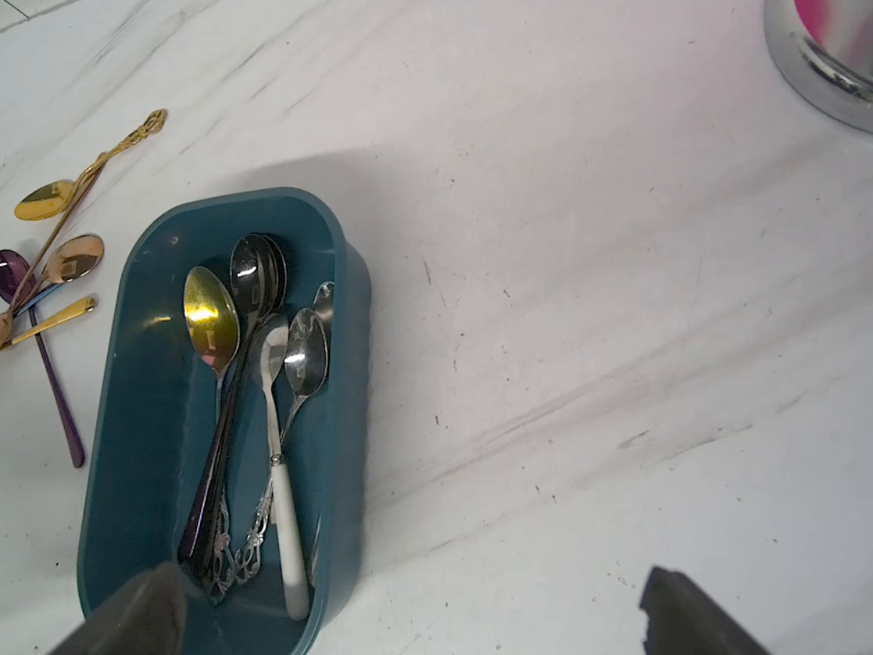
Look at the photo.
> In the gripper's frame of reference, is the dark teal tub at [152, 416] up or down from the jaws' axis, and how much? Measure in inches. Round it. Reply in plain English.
The up/down move of the end effector in its own frame that lines it up with the dark teal tub at [152, 416] is 5 inches down.
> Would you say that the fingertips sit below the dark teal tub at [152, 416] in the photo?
Yes.
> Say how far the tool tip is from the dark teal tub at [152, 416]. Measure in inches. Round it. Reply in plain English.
The straight-line distance between the gripper tips and the dark teal tub at [152, 416] is 12 inches.
